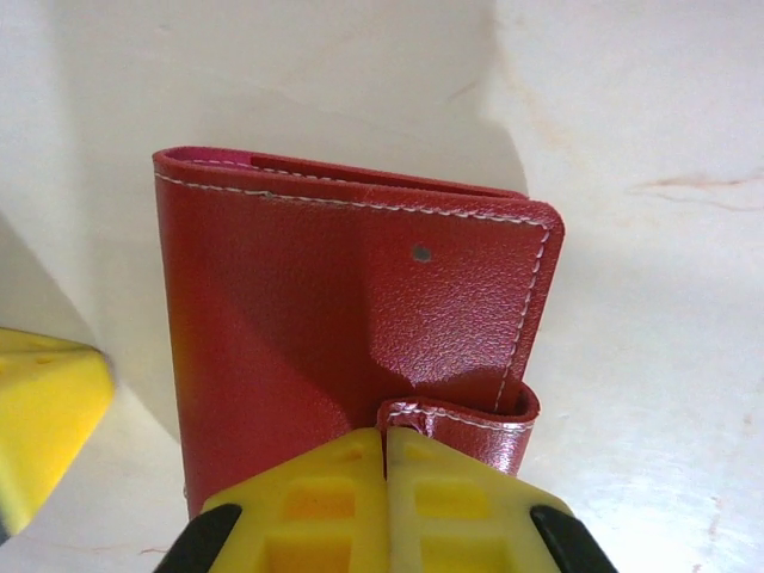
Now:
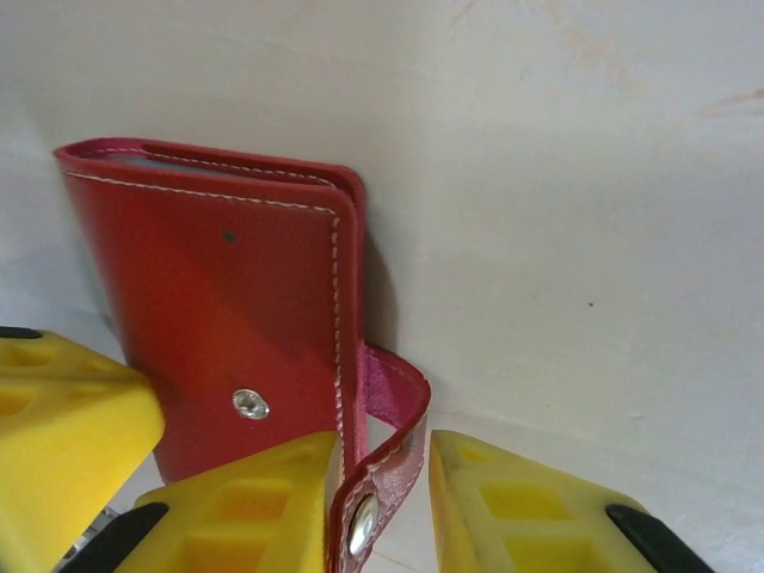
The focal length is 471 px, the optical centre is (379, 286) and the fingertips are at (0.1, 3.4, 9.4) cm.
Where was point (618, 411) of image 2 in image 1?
[551, 412]
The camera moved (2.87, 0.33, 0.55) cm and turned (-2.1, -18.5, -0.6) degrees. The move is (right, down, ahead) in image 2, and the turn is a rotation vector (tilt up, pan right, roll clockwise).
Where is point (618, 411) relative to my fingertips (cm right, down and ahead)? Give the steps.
Same point in image 1: (551, 412)
Lens distortion: small
Corrected for the turn = (551, 412) rotated by (2.1, 18.5, 0.6) degrees = (750, 420)
Parallax in x = 750 − 618 = 132 px
Pixels from centre = 750 − 379 = 371 px
Depth = (focal length × move right − pixels from centre × move ahead) ÷ parallax = (471 × 2.87 − 371 × 0.55) ÷ 132 = (1351.77 − 204.05) ÷ 132 = 1147.72 ÷ 132 = 8.7 cm
Right of the camera = (x − centre x) × depth ÷ focal length = (618 − 379) × 8.7 ÷ 471 = 4.4 cm
Down from the camera = (y − centre y) × depth ÷ focal length = (411 − 286) × 8.7 ÷ 471 = 2.3 cm
Offset = (right, down, depth) − fingertips = (4.4, 2.3, 8.7) − (0.1, 3.4, 9.4) = (4.3, -1.1, -0.7) cm
Would closing now pinch that exact spot? maybe
